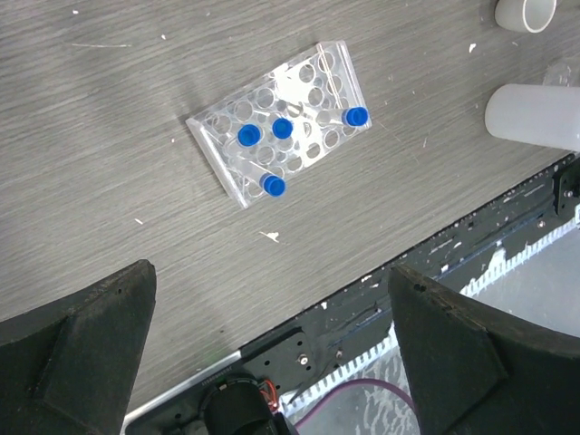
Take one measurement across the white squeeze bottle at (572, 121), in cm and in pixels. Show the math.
Physical size ≈ 5.9 cm
Edges: (572, 150), (574, 87)
Size in the image = √((574 − 572)² + (150 − 87)²) = 63 px
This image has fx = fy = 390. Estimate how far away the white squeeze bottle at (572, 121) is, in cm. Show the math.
Depth = focal length × physical size / size in the image = 390 × 5.9 / 63 = 36.5 cm
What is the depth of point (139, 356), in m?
0.132
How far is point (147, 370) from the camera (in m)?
0.360
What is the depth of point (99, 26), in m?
0.256
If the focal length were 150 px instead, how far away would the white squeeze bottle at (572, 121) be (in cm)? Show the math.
Depth = focal length × physical size / size in the image = 150 × 5.9 / 63 = 14.0 cm
